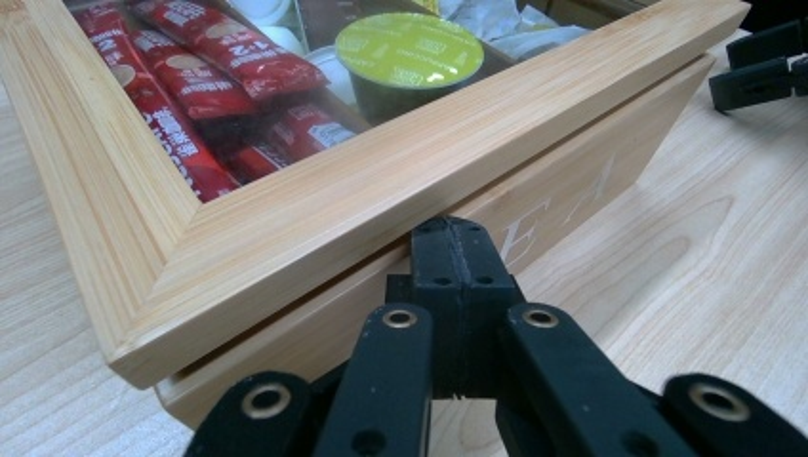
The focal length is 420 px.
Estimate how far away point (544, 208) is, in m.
0.148
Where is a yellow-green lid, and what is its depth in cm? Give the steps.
Pixel: (404, 50)
Opposite edges: (338, 51), (481, 51)
Size in pixels = 481 - 338 = 143 px
Real size ≈ 5.1 cm
Depth = focal length · real size / size in pixels = 420 · 5.1 / 143 = 15.0 cm
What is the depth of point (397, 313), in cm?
7.0
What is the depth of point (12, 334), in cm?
15.9
